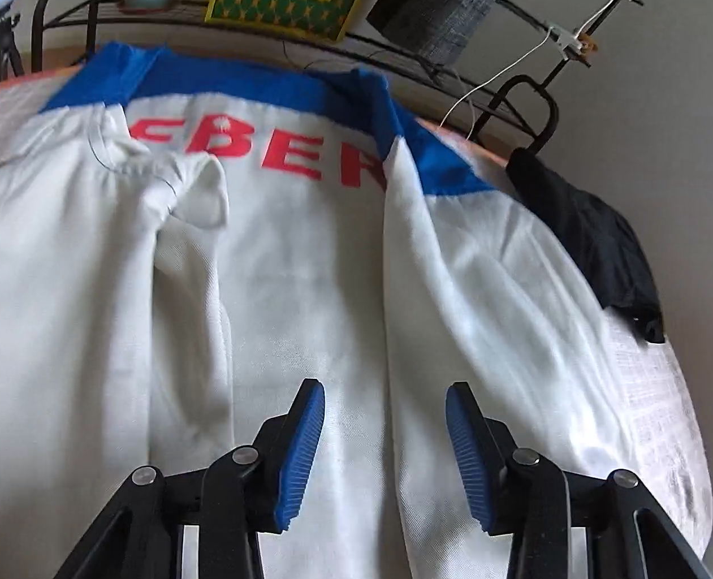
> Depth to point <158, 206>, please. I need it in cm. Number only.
13.1
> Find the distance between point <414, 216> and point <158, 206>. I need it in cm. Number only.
13.0
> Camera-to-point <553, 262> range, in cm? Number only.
21.4
